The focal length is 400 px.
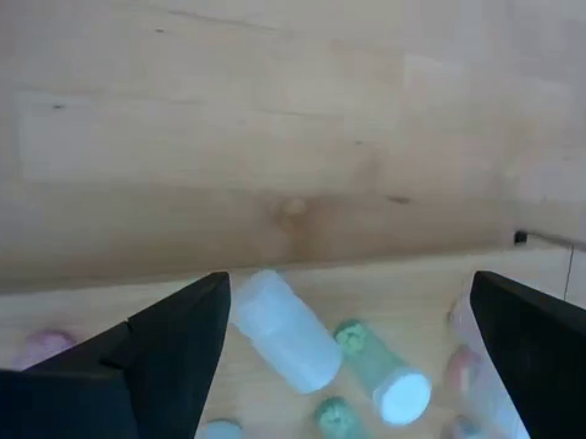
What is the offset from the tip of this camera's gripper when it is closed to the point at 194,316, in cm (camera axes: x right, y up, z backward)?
(-3.5, -0.1, 2.4)

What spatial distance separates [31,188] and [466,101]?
28.2 centimetres

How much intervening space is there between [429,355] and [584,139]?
23.2cm

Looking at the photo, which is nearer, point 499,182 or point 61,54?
point 61,54

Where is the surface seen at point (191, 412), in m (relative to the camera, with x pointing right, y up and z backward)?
(-0.022, -0.041, -0.085)

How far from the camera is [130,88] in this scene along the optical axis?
21.7 cm

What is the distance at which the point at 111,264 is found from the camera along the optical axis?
0.233 m

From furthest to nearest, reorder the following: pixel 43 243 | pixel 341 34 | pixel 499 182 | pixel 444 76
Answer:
pixel 499 182, pixel 444 76, pixel 341 34, pixel 43 243

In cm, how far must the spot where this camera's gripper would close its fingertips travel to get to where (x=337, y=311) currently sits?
13.1

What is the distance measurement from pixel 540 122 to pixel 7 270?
37.8 cm

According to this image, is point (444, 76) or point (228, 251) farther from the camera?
point (444, 76)

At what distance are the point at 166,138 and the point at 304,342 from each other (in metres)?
0.136

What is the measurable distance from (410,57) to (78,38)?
197mm

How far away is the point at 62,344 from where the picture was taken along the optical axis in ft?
0.615

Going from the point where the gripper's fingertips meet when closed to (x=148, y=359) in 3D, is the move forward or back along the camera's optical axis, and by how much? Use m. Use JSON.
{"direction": "back", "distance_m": 0.042}

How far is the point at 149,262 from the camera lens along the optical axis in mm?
239

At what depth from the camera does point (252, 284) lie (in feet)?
0.642

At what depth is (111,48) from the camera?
21.0cm

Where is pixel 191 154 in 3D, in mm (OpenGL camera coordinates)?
(-59, 38, -234)

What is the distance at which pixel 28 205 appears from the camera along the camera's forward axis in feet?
0.702

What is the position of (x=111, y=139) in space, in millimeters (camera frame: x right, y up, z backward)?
(-99, 44, -220)

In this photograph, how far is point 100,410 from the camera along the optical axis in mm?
55

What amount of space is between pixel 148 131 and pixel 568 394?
21.9 centimetres

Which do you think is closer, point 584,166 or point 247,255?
point 247,255

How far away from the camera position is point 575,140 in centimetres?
32.2

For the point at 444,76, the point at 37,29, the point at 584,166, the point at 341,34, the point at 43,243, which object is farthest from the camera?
the point at 584,166

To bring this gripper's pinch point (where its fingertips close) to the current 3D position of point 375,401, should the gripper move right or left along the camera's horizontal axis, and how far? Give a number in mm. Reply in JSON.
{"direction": "right", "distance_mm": 24}
